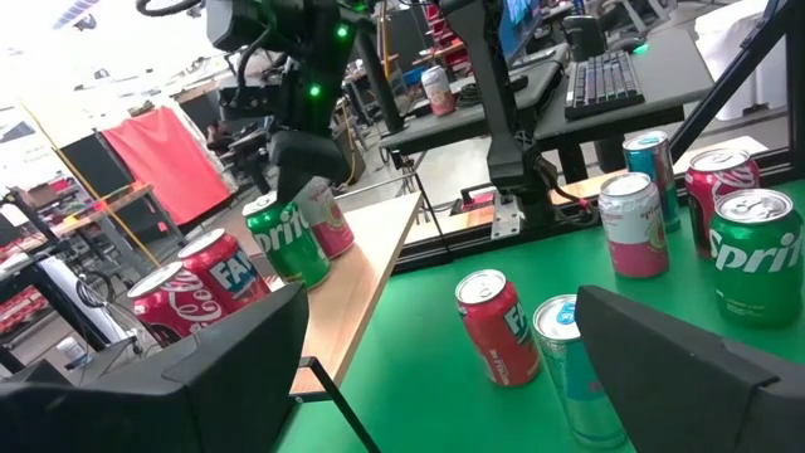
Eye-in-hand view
1. If a detector's box for the blue can at x=647, y=152 landed squarely on the red can at x=491, y=308, is the box displaced to the right or left of where it belongs?
left
2. If the red can at x=491, y=308 were turned to face the pink-red can at x=214, y=257, would it be facing to the right or left in the photo?
left
3. If I tell a helper to swap the blue can at x=647, y=152 with the pink-red can at x=214, y=257, in which direction would they carry the pink-red can at x=214, y=257 across the image, right or left?
right
